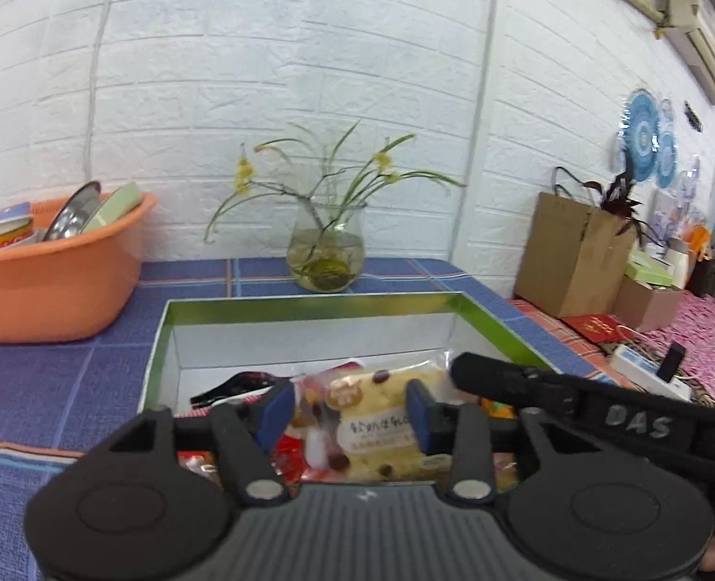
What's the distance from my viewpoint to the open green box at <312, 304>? 29.2cm
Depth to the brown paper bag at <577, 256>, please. 60.8cm
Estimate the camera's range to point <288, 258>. 46.3cm
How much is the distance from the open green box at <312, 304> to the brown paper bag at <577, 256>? 57.9cm
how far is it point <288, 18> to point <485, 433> 57.3cm
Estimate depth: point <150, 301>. 38.6cm
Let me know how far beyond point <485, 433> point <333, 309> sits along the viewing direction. 22.0cm
